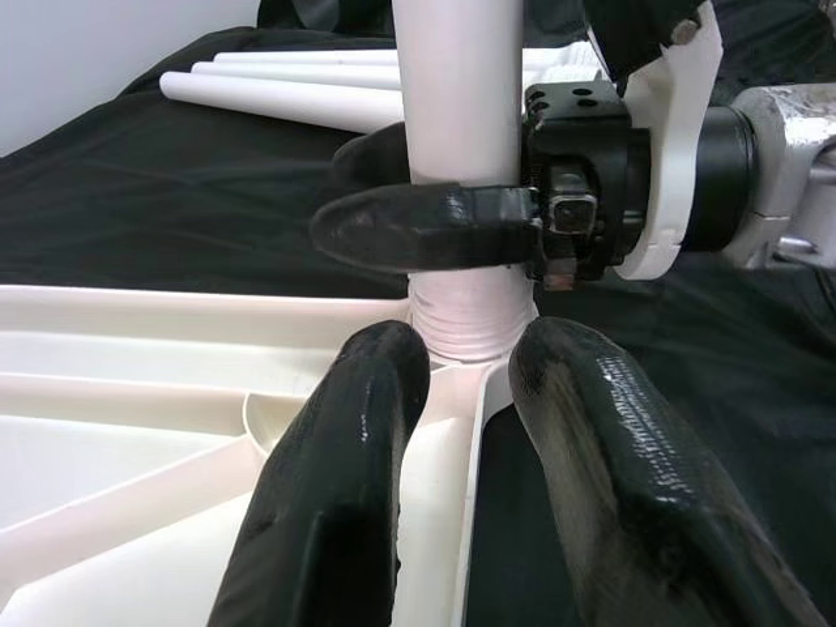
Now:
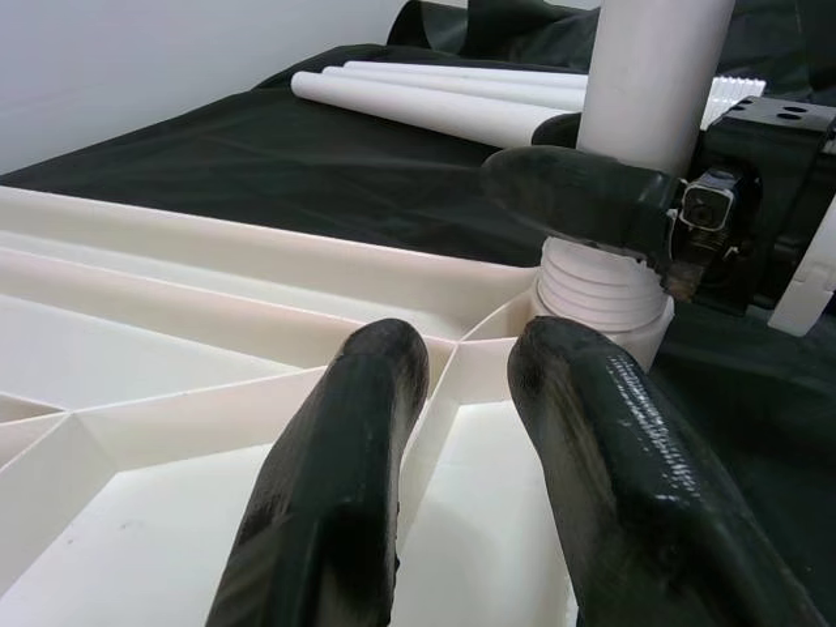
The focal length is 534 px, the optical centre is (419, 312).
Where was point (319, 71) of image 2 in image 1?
[188, 69]
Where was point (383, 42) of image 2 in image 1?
[253, 23]
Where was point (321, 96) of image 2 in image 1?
[195, 97]
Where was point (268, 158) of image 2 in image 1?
[147, 179]
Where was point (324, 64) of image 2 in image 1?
[193, 60]
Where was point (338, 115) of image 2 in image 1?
[216, 117]
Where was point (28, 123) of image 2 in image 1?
out of view
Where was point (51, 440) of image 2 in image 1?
out of view
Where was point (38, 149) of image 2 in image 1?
out of view
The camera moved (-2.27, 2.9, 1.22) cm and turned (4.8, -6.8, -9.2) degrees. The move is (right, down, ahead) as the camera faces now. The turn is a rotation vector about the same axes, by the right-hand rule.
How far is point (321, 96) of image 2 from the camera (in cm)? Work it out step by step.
Match in image 1: (195, 97)
Lens distortion: small
Corrected for the turn = (195, 97) rotated by (-4.8, 6.8, 9.2) degrees = (302, 128)
Disparity in y = 128 - 96 = 32 px
Pixels from centre = 128 - 312 = -184 px
Depth = (focal length · move down - pixels from centre · move ahead) / disparity = (534 · 2.9 - (-184) · 1.22) / 32 = (1548.6 - (-224.48)) / 32 = 1773.08 / 32 = 55.4 cm
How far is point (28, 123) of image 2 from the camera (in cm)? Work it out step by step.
Match in image 1: out of view, so can't triangulate
Estimated depth ≈ 45.0 cm
